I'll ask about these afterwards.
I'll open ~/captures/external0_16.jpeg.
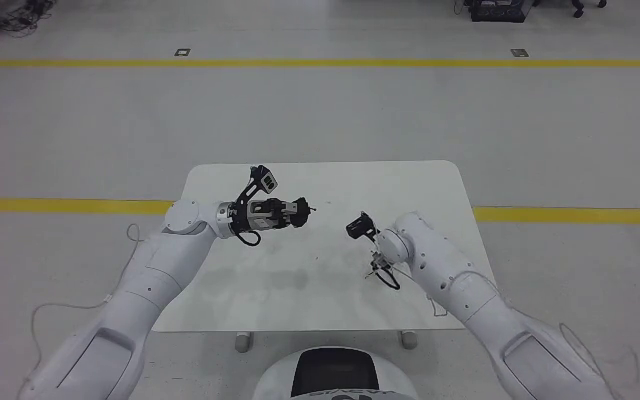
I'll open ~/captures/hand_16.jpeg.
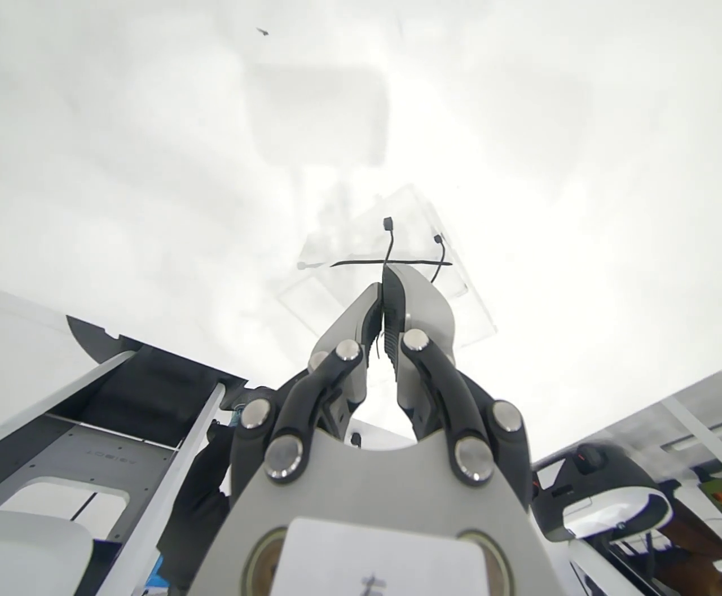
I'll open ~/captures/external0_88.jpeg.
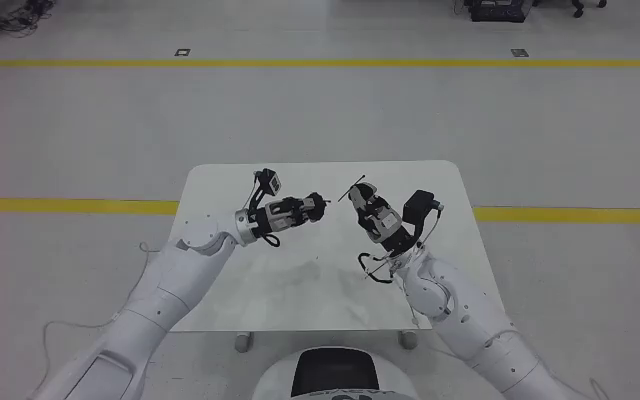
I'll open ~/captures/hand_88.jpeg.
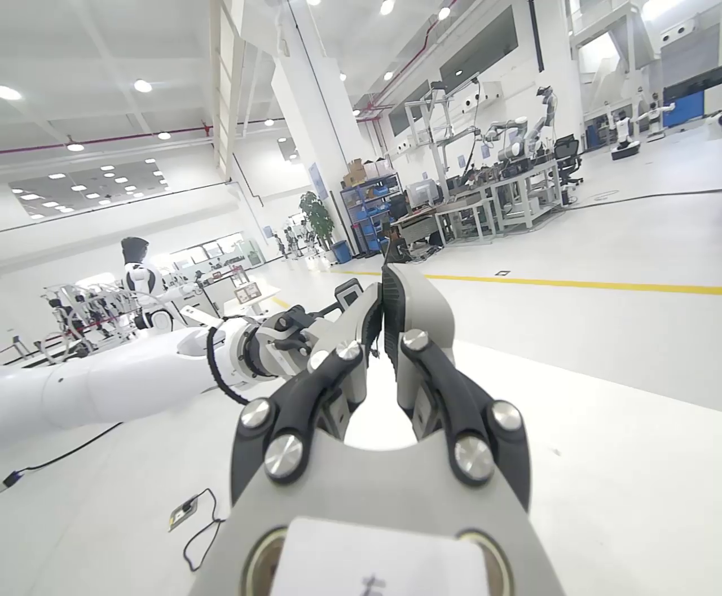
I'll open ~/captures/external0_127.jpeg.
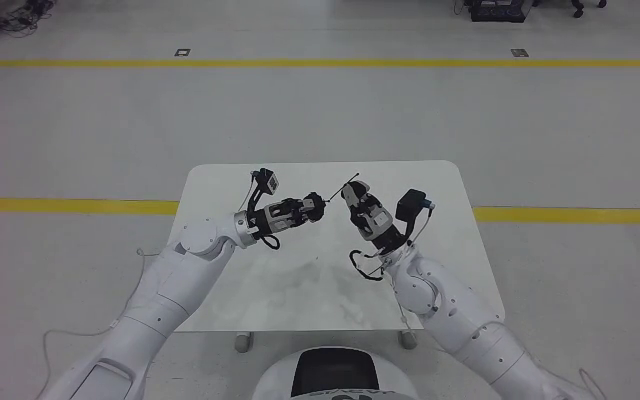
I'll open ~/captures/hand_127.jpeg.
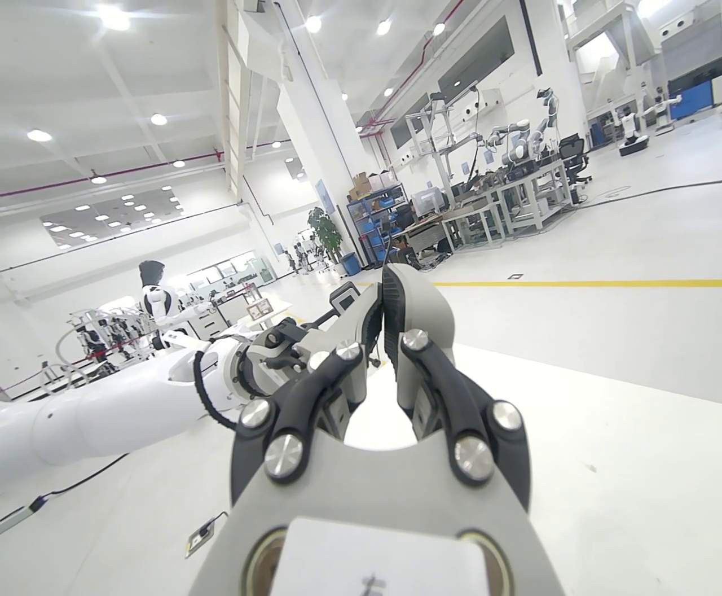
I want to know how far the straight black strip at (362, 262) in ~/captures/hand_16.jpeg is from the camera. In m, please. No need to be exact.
Somewhere near 0.17m.
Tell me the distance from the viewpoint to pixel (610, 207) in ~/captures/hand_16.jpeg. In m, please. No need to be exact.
Around 0.15m.
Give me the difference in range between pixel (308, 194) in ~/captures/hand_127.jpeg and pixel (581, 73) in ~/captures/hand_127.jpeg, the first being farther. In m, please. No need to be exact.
2.14m more distance.
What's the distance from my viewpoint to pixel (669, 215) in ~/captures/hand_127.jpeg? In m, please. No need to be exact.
Maybe 2.40m.
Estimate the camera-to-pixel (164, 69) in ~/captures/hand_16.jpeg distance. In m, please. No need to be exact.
0.12m or so.
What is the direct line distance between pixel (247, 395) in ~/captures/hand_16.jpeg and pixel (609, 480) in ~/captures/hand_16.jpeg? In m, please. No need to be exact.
It comes to 1.98m.
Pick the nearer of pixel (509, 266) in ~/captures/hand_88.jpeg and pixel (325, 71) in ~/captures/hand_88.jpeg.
The nearer one is pixel (509, 266) in ~/captures/hand_88.jpeg.
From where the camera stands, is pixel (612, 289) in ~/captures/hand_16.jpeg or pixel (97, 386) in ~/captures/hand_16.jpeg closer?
Pixel (612, 289) in ~/captures/hand_16.jpeg is nearer the lens.
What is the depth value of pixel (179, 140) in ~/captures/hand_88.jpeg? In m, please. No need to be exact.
Roughly 6.14m from the viewpoint.
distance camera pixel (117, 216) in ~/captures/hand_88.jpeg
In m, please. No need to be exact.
Roughly 5.55m from the viewpoint.
